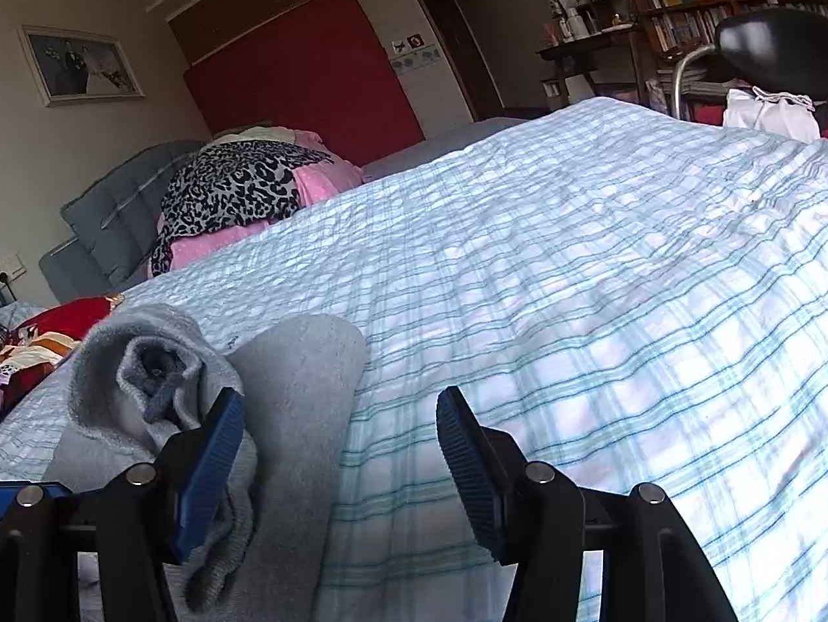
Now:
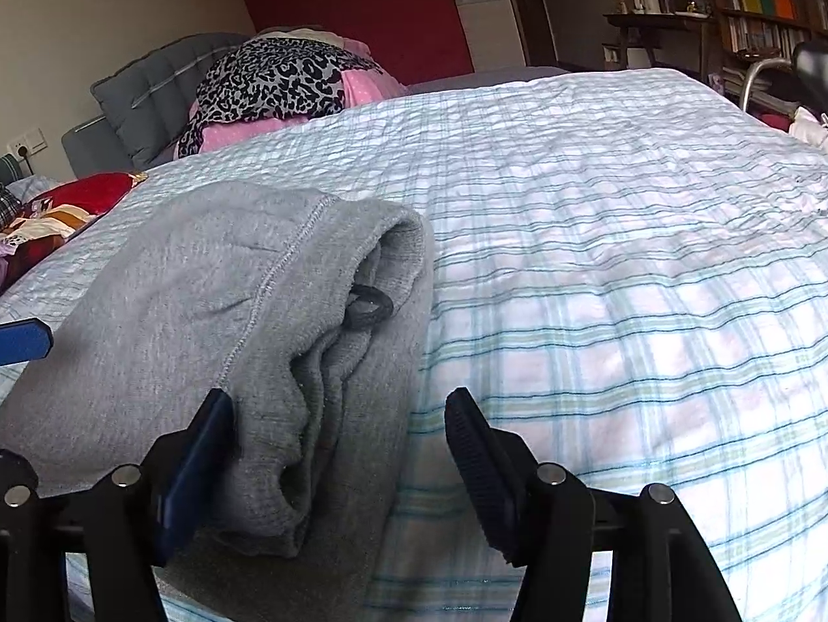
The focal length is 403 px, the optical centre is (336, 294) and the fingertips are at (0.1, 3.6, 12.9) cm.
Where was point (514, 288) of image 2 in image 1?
[433, 383]
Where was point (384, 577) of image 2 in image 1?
out of view
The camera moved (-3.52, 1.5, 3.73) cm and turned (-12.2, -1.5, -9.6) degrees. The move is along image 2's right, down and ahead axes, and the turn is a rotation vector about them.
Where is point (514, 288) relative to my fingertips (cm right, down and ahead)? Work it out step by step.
Match in image 1: (433, 383)
Lens distortion: too large to triangulate
Estimated depth ≈ 19.6 cm
Right of the camera ≈ 9.3 cm
Down from the camera ≈ -0.3 cm
From the fingertips = (right, down, depth) - fingertips = (9.3, -0.3, 19.6) - (0.1, 3.6, 12.9) = (9.2, -3.9, 6.7) cm
Would the fingertips close on that exact spot? no
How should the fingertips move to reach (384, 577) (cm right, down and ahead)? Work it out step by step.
Match in image 1: out of view, so can't triangulate
Estimated depth ≈ 11.0 cm
Right of the camera ≈ 1.6 cm
Down from the camera ≈ 9.5 cm
From the fingertips = (right, down, depth) - fingertips = (1.6, 9.5, 11.0) - (0.1, 3.6, 12.9) = (1.5, 5.9, -1.9) cm
Would the fingertips close on that exact spot? no
